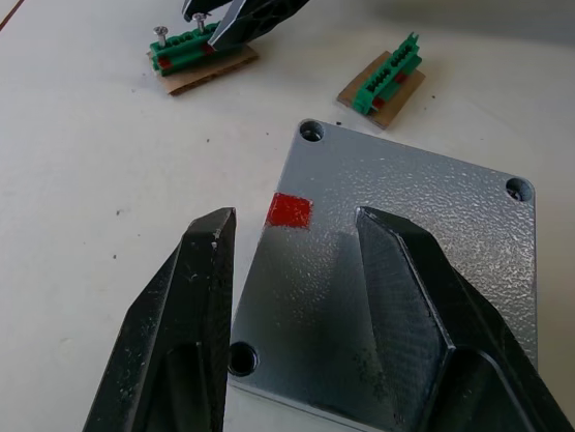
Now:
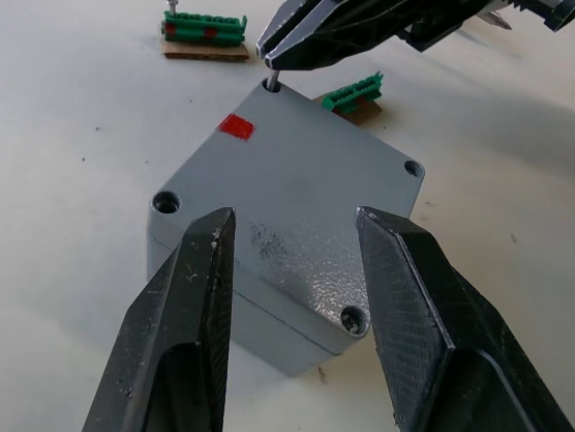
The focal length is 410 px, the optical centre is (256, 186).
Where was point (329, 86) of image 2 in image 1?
[357, 65]
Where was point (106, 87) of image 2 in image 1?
[118, 156]
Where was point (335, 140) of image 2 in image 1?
[408, 179]
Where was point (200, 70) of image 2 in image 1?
[210, 98]
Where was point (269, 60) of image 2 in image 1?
moved
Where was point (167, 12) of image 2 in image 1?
[155, 45]
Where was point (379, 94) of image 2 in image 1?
[419, 60]
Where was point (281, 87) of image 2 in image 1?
[323, 129]
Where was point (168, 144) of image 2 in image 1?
[204, 203]
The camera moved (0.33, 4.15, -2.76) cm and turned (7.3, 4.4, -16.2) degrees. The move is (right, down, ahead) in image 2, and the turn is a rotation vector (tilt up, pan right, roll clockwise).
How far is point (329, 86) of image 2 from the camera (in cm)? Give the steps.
In image 1: (357, 65)
Lens distortion: small
Without the rotation = (357, 65) rotated by (-7.3, -4.4, 16.2) degrees = (344, 148)
Parallax in y = 148 - 86 = 62 px
Pixels from centre = 148 - 186 = -38 px
Depth = (focal length * move down - pixels from centre * move ahead) / parallax = (410 * 4.15 - (-38) * (-2.76)) / 62 = (1701.5 - 104.88) / 62 = 1596.62 / 62 = 25.8 cm
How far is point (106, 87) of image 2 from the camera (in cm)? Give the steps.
In image 1: (118, 156)
Lens distortion: small
Without the rotation = (118, 156) rotated by (-7.3, -4.4, 16.2) degrees = (90, 165)
Parallax in y = 165 - 87 = 78 px
Pixels from centre = 165 - 186 = -21 px
Depth = (focal length * move down - pixels from centre * move ahead) / parallax = (410 * 4.15 - (-21) * (-2.76)) / 78 = (1701.5 - 57.96) / 78 = 1643.54 / 78 = 21.1 cm
